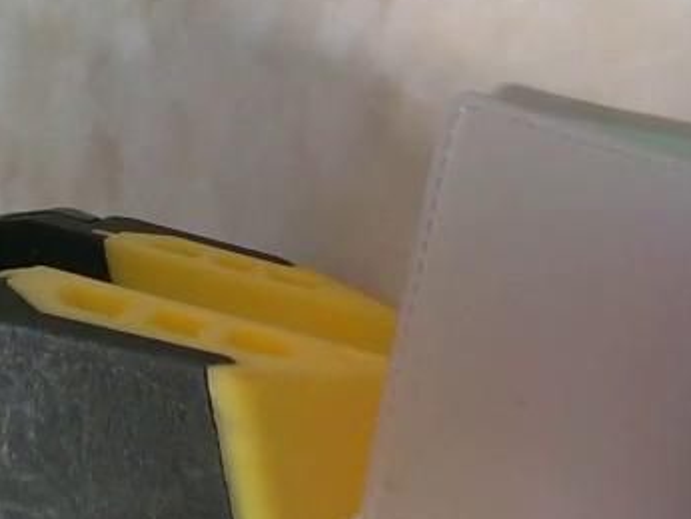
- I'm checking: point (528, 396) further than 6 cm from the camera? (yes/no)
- Yes
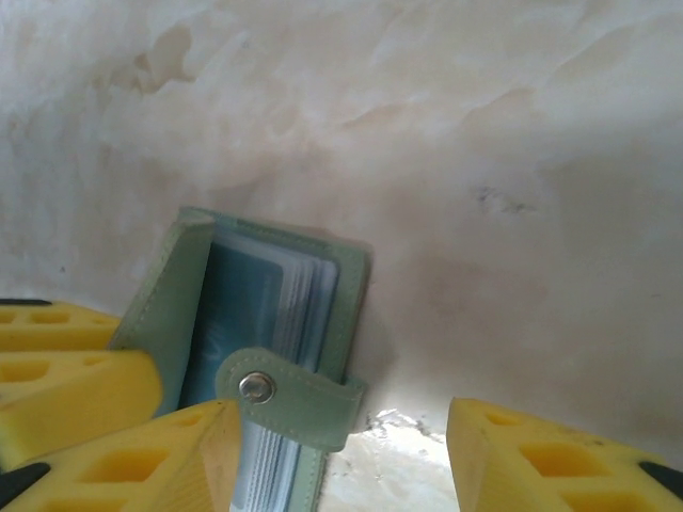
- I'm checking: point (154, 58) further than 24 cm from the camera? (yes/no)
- No
